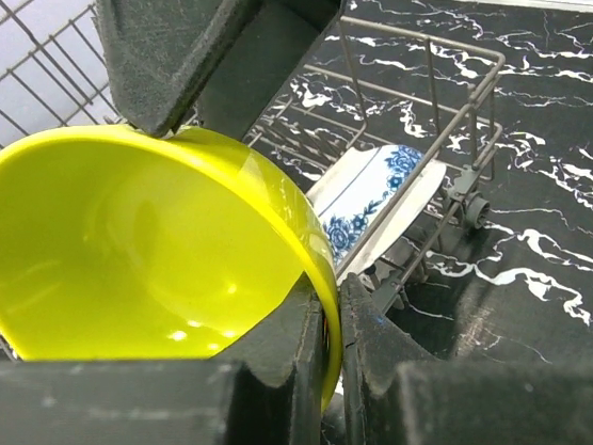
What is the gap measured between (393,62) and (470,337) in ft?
1.243

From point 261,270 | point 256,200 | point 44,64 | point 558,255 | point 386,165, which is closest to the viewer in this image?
point 256,200

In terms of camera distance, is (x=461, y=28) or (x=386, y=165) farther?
(x=461, y=28)

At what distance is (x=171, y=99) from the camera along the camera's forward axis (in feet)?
0.336

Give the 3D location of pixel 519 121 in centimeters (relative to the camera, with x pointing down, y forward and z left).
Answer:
(-10.8, 47.0, -23.8)

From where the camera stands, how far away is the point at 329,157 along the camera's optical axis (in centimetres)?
53.1

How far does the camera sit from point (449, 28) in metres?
0.595

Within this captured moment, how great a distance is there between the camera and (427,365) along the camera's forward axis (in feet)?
0.107

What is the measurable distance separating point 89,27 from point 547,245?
579 millimetres

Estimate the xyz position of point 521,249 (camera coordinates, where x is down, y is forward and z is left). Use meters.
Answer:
(0.023, 0.389, -0.198)

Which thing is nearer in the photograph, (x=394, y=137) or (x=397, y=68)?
(x=394, y=137)

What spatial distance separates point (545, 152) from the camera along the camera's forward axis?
437 millimetres

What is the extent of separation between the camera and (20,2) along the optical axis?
1.712 feet

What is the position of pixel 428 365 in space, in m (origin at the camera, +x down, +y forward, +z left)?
(0.010, 0.033, -0.010)

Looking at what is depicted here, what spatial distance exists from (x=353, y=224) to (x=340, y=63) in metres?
0.402

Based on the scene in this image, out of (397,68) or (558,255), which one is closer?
(558,255)

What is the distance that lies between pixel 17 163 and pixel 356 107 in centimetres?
47.8

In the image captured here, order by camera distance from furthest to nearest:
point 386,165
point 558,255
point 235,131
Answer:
1. point 558,255
2. point 386,165
3. point 235,131

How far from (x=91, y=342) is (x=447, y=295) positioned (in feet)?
0.986

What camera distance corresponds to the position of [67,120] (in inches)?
24.28

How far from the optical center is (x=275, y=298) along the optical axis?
170mm

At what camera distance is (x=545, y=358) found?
1.094ft
